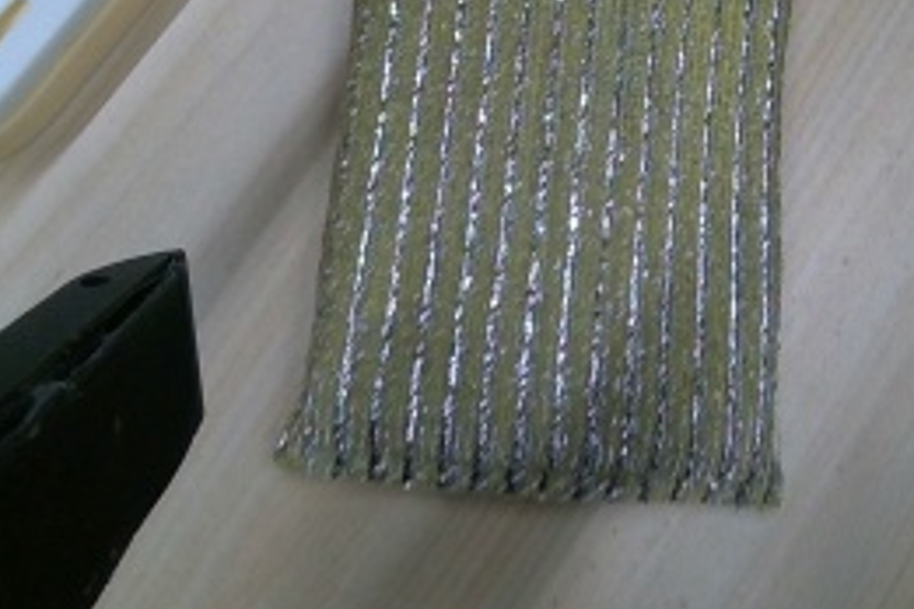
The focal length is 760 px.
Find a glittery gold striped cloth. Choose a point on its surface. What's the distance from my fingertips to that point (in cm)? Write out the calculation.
Where the fingertips would meet: at (562, 288), depth ≈ 11.4 cm
Glittery gold striped cloth: at (551, 285), depth ≈ 15.1 cm
Ahead = object depth − fingertip depth = 15.1 − 11.4 = 3.7 cm
Right of the fingertips ≈ 0.1 cm
Down from the fingertips ≈ 0.2 cm
Distance = √(ahead² + right² + down²) = √(3.7² + 0.1² + 0.2²) = 3.7 cm
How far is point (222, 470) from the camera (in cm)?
14.5
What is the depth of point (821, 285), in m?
0.16
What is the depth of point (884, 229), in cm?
15.9
